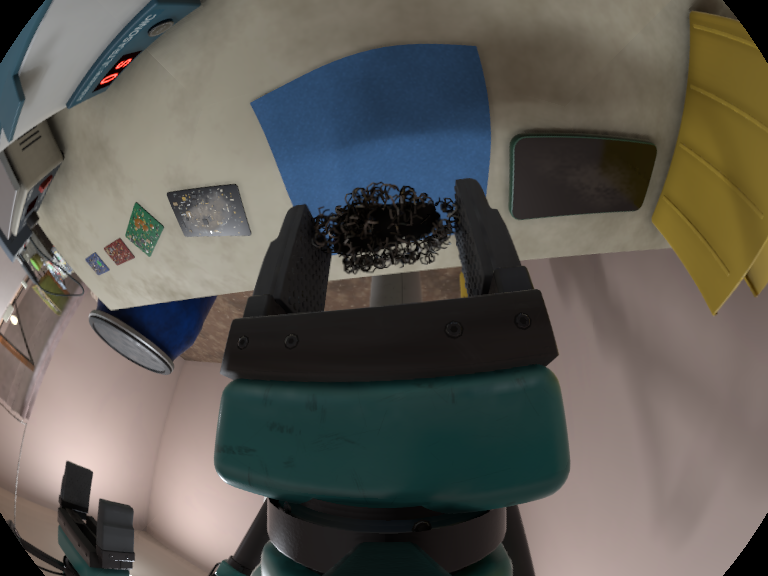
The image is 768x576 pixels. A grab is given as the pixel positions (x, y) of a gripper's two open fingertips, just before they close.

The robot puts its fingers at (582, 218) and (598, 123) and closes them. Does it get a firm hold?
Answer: Yes

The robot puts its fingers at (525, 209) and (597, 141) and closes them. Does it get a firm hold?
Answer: No

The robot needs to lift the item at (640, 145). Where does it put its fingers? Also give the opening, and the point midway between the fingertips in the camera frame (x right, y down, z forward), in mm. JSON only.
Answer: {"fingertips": [[579, 218], [596, 122]], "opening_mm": 90, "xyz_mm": [165, -91, 157]}

